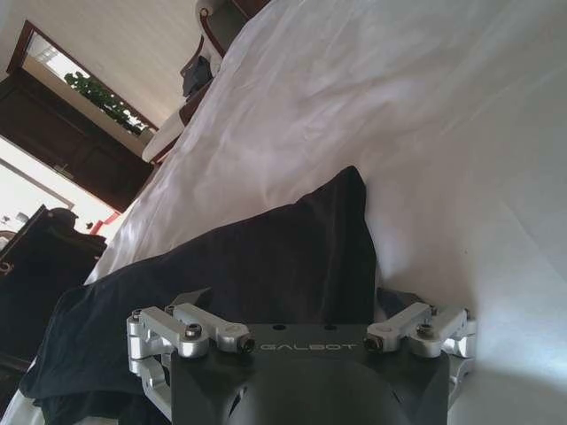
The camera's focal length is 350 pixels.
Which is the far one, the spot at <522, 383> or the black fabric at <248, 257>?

The black fabric at <248, 257>

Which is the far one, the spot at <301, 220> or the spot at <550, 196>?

The spot at <301, 220>

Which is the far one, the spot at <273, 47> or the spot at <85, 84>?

The spot at <85, 84>

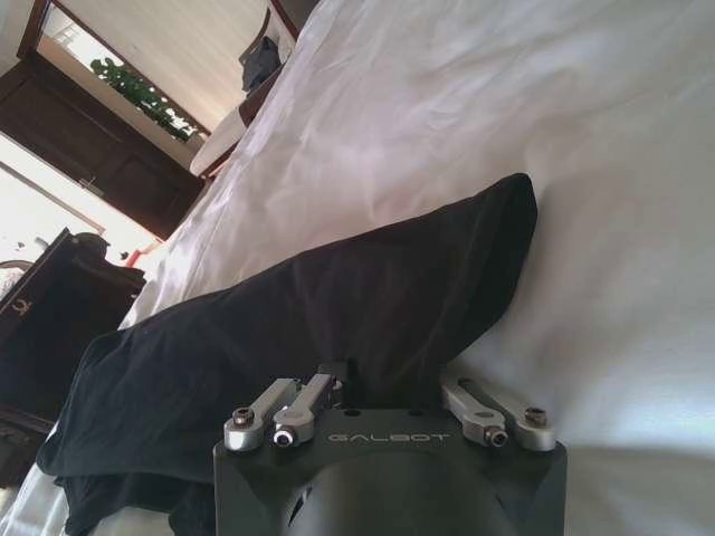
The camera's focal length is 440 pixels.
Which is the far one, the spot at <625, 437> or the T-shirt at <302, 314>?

The T-shirt at <302, 314>

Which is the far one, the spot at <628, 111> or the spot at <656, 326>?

The spot at <628, 111>

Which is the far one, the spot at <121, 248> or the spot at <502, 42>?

The spot at <121, 248>

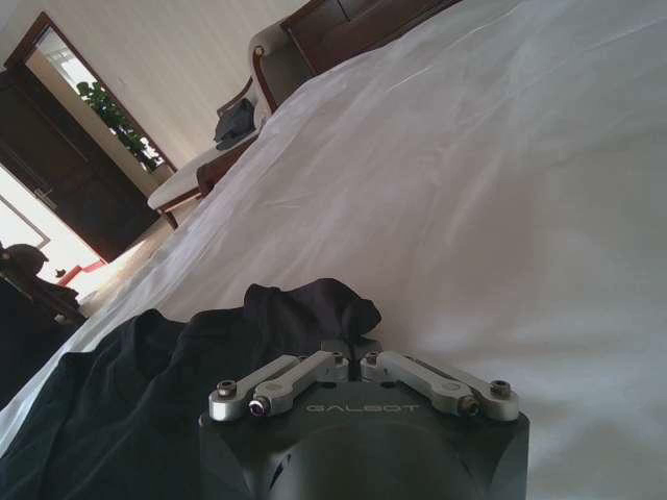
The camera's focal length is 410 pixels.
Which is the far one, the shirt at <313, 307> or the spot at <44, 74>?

The spot at <44, 74>

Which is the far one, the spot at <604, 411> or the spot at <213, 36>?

The spot at <213, 36>

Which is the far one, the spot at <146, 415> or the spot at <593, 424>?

The spot at <146, 415>

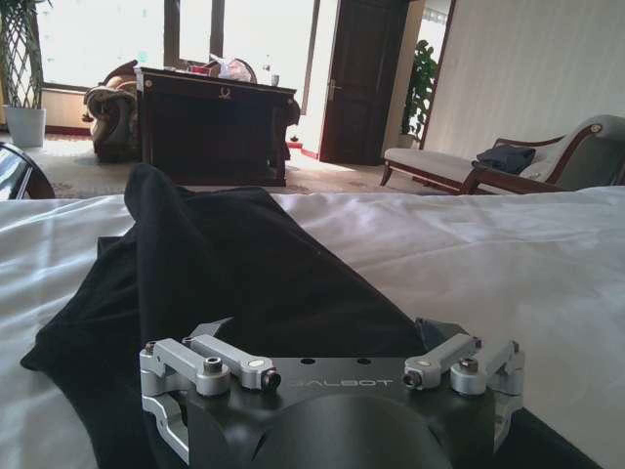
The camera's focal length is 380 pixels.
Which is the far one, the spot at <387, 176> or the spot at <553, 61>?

The spot at <387, 176>

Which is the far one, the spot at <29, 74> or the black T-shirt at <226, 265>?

The spot at <29, 74>

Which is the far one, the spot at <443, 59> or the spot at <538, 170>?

The spot at <443, 59>

